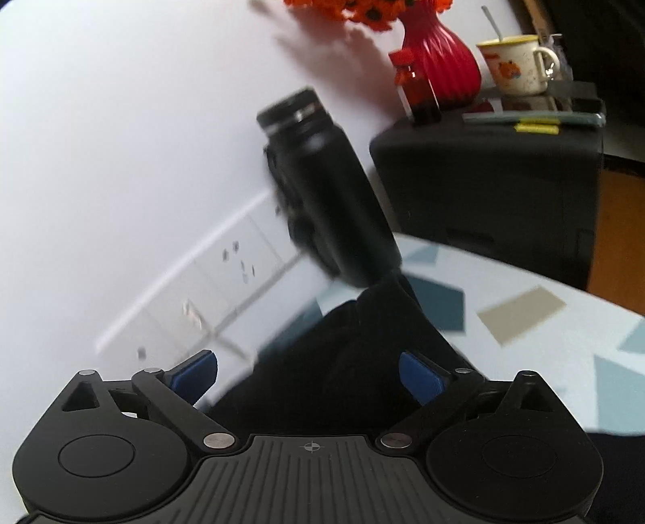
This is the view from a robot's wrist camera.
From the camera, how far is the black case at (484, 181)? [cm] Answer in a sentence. I'd say 25.6 cm.
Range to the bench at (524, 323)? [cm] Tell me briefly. Maybe 23.6 cm.
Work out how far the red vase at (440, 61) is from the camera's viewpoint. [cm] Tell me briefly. Somewhere near 28.3 cm.
